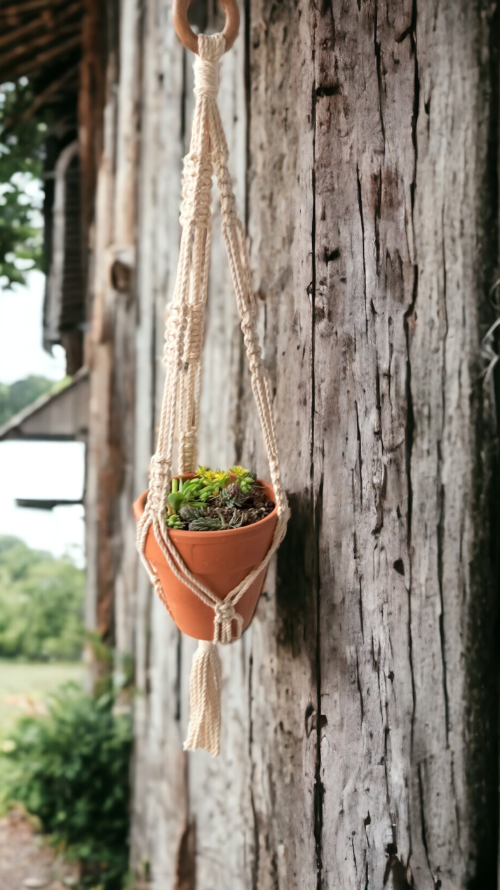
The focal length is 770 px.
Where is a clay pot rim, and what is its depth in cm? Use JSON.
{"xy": [208, 535], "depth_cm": 62.8}
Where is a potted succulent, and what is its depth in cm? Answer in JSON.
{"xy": [212, 541], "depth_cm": 62.9}
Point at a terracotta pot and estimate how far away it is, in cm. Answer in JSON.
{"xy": [211, 567], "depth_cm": 63.8}
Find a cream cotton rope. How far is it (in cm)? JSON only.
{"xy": [190, 386], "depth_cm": 72.5}
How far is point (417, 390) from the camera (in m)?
0.734
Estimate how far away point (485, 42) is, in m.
0.729
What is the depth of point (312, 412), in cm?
74.6
